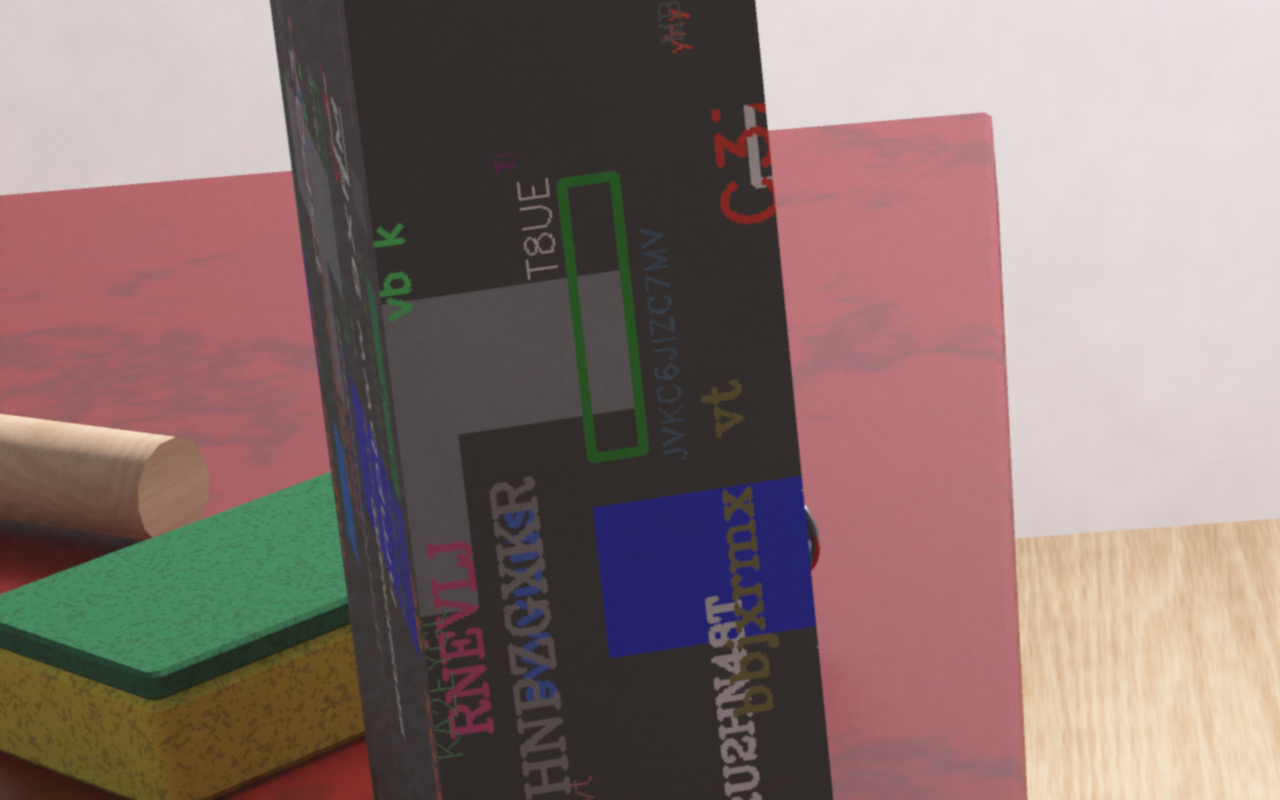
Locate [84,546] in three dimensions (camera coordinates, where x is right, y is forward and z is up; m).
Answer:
(-0.128, 1.070, -0.034)

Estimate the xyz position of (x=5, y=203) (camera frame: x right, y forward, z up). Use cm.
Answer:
(-18.8, 137.6, 5.8)

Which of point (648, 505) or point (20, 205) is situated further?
point (20, 205)

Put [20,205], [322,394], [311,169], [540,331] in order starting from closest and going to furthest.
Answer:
[540,331] < [311,169] < [322,394] < [20,205]

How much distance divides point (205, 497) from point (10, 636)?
0.141 meters

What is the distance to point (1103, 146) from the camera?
3242 mm

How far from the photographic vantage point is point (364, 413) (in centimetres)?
74.4

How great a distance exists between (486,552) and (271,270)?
0.596 meters

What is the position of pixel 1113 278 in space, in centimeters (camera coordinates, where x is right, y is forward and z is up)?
(33.4, 327.2, 8.6)

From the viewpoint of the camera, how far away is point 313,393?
45.84 inches

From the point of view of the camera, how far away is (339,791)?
91.3 centimetres

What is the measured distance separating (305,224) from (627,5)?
0.550 ft

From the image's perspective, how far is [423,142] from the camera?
0.669m

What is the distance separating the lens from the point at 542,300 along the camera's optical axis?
0.678 meters

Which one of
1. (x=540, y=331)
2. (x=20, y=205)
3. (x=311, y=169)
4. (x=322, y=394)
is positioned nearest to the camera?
(x=540, y=331)

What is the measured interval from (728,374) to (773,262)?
18mm

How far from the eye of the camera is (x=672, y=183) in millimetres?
676

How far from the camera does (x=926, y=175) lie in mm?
1300

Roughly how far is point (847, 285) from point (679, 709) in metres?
0.514

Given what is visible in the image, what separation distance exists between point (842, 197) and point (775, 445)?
0.601 meters

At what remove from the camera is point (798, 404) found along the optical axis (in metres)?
1.116

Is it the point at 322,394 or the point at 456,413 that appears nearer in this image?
the point at 456,413
